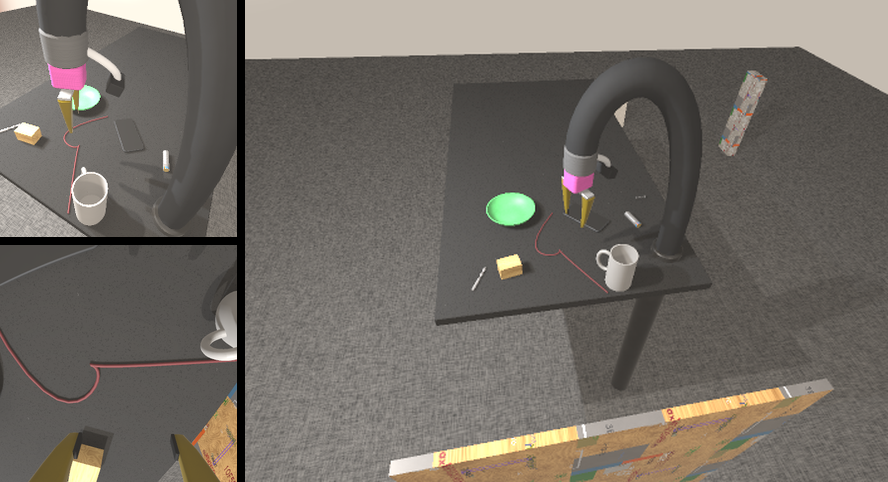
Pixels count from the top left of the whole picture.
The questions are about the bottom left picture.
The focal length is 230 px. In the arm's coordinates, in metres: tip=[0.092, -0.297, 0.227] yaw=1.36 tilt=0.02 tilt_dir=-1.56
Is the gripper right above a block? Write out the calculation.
Block: pixel (86, 468)
Where the gripper would land: (130, 359)
Error right in the picture ≈ -0.058 m
Error up in the picture ≈ -0.146 m
Picture right, in the arm's axes = (cos(yaw), sin(yaw)) = (cos(1.36), sin(1.36)) = (0.209, 0.978)
Picture up, in the arm's axes = (-sin(yaw), cos(yaw)) = (-0.978, 0.209)
Move = error right · picture right + error up · picture up = -0.058 · (0.209, 0.978) + (-0.146) · (-0.978, 0.209) = (0.131, -0.087) m
Goal = tip + move = (0.092, -0.297) + (0.131, -0.087) = (0.223, -0.384) m
Distance to move = √(0.131² + (-0.087)²) = 0.157 m
Lined up (within 0.02 m)? 0.157 ≥ 0.02, so no
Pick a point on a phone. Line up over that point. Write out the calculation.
Phone: pixel (31, 253)
Where the gripper would land: (130, 359)
Error right in the picture ≈ -0.117 m
Error up in the picture ≈ 0.129 m
Picture right, in the arm's axes = (cos(yaw), sin(yaw)) = (cos(1.36), sin(1.36)) = (0.209, 0.978)
Picture up, in the arm's axes = (-sin(yaw), cos(yaw)) = (-0.978, 0.209)
Move = error right · picture right + error up · picture up = -0.117 · (0.209, 0.978) + 0.129 · (-0.978, 0.209) = (-0.151, -0.087) m
Goal = tip + move = (0.092, -0.297) + (-0.151, -0.087) = (-0.059, -0.384) m
Distance to move = √((-0.151)² + (-0.087)²) = 0.174 m
Lined up before moving (within 0.02 m)? 0.174 ≥ 0.02, so no
